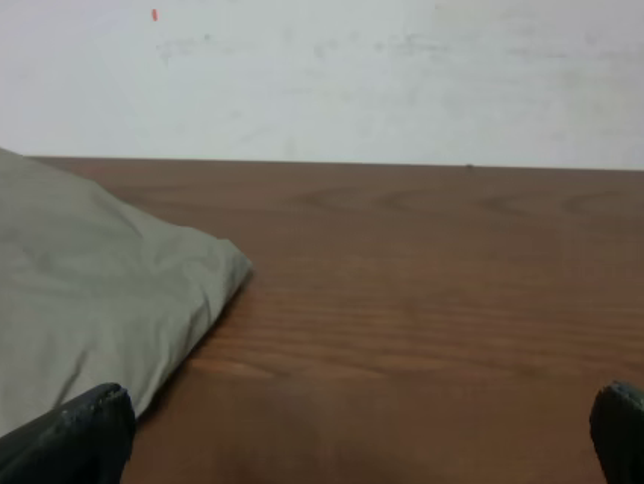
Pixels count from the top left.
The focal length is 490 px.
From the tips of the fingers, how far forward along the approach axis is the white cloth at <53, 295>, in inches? Estimated 6.2 inches.
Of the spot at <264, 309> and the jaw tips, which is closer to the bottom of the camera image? The jaw tips are nearer the bottom of the camera image than the spot at <264, 309>.
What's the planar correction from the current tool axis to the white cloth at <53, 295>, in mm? Move 173 millimeters left and 78 millimeters down.
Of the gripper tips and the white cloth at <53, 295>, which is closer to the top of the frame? The white cloth at <53, 295> is closer to the top edge than the gripper tips.
